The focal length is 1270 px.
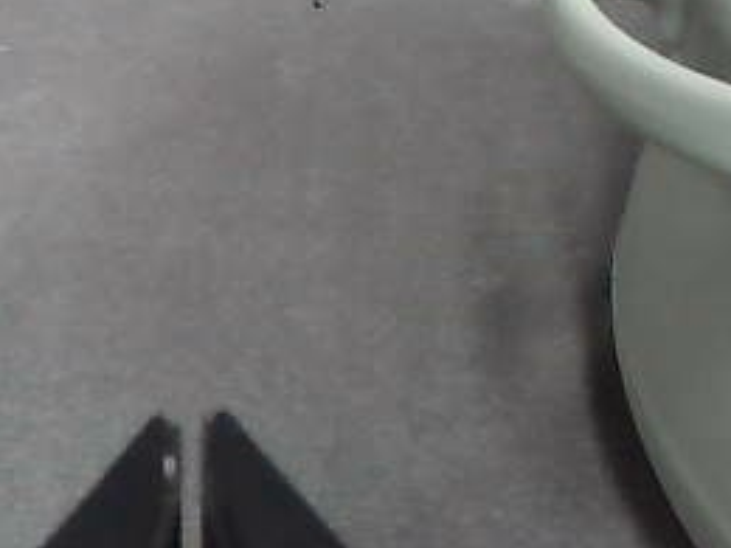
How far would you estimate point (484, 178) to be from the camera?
382 millimetres

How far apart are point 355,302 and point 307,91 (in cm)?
10.7

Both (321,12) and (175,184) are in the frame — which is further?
(321,12)

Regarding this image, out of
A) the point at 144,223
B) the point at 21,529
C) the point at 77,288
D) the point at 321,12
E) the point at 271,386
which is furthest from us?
the point at 321,12

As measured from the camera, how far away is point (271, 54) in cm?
43.2

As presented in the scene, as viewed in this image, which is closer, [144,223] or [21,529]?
[21,529]

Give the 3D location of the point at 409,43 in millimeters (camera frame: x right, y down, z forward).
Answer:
(16, -81, 446)

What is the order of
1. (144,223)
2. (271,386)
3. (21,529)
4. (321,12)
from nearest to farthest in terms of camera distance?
(21,529) < (271,386) < (144,223) < (321,12)

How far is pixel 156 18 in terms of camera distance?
17.66 inches

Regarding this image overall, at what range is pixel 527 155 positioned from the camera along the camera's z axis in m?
0.393

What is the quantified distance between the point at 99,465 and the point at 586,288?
13.8 centimetres

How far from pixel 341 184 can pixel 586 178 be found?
0.072m

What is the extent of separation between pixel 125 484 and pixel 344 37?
0.352 meters

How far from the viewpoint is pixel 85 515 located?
0.105m

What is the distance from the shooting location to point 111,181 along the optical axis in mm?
366

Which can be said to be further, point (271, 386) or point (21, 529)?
point (271, 386)

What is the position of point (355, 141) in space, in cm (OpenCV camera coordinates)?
(-0.3, -4.1, 39.3)

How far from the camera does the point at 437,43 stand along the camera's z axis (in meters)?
0.448

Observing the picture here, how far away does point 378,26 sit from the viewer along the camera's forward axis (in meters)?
0.455

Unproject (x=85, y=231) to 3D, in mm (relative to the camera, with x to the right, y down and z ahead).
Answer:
(-77, -11, 347)

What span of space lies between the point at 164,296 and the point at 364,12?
0.176 m

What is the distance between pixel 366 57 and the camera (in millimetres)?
437
